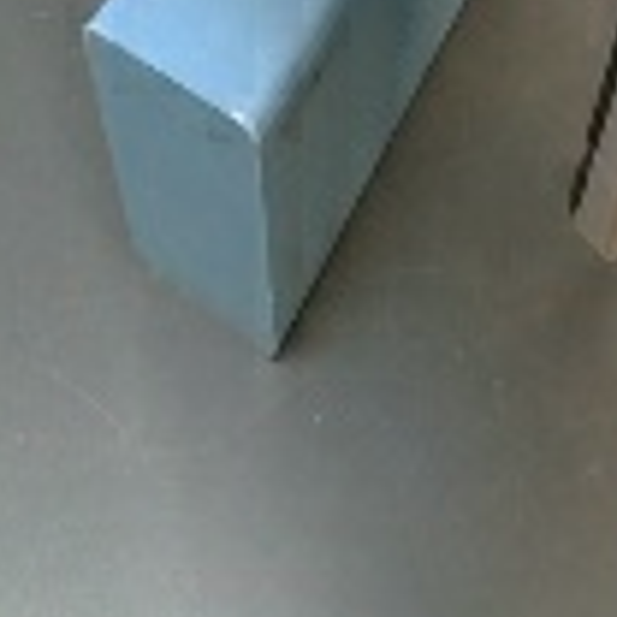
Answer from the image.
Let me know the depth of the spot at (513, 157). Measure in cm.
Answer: 14.9
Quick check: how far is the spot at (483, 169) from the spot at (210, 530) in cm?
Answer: 6.0
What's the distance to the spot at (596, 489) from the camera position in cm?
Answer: 12.8
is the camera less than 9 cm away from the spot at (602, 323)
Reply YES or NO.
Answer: NO
